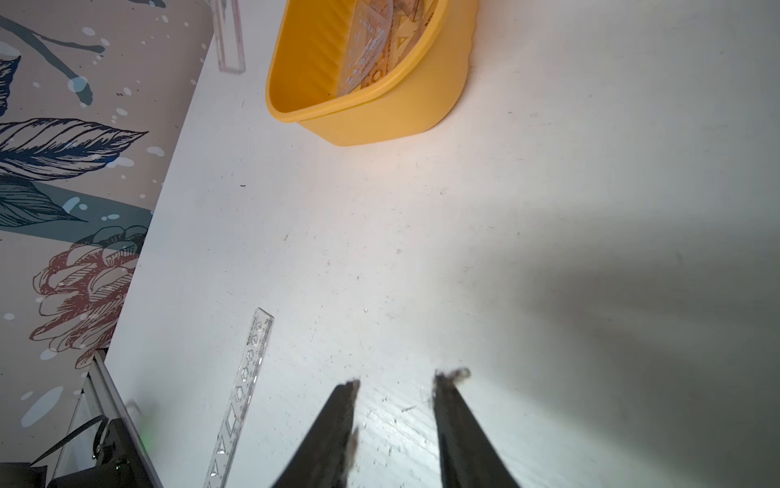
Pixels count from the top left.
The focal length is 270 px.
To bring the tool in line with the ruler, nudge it left.
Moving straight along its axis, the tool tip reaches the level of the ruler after thirteen centimetres.
